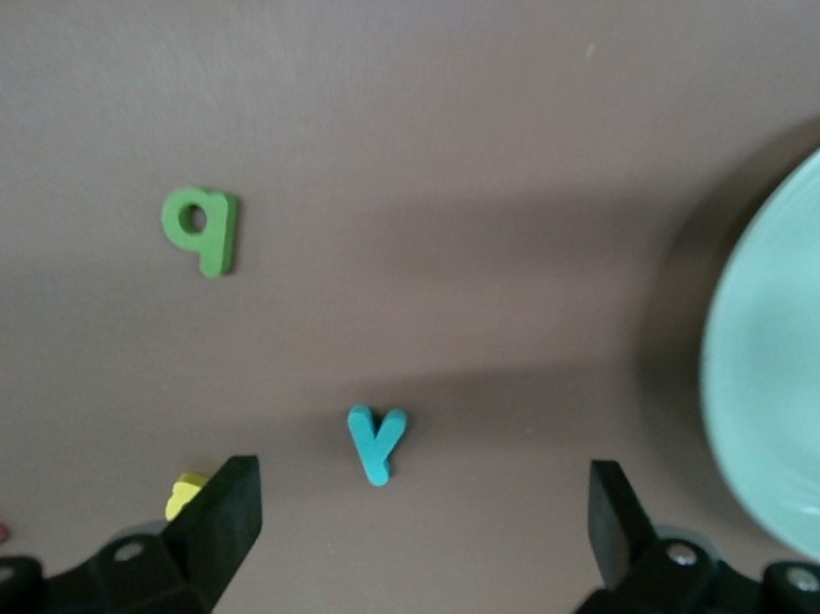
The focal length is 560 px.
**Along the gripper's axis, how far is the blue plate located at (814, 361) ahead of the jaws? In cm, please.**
6.5 cm in the pointing direction.

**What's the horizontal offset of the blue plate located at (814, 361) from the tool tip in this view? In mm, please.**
My estimate is 155 mm right.

